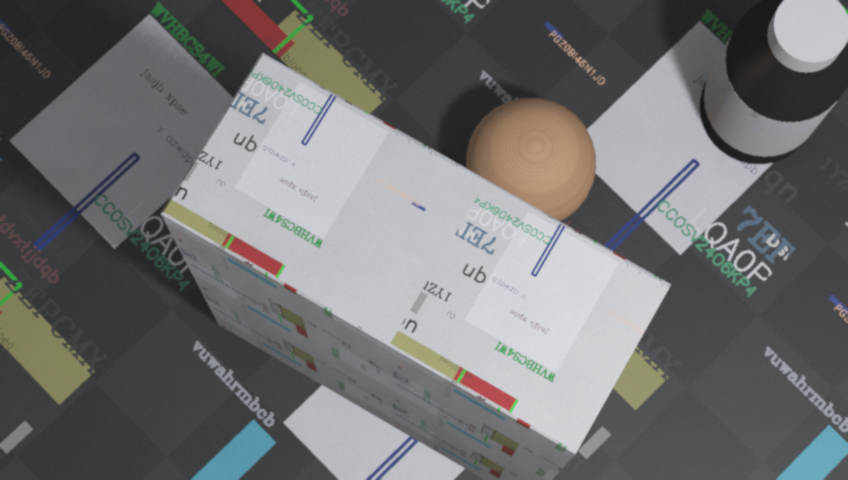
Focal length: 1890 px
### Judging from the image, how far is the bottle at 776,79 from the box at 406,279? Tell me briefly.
It comes to 8.7 in.

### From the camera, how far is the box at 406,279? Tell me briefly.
Approximately 24.5 in.

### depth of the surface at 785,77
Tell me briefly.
Approximately 30.1 in.

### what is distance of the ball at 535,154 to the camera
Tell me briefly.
Estimated at 31.4 in.

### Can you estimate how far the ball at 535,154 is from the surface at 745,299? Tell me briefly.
~4.9 in

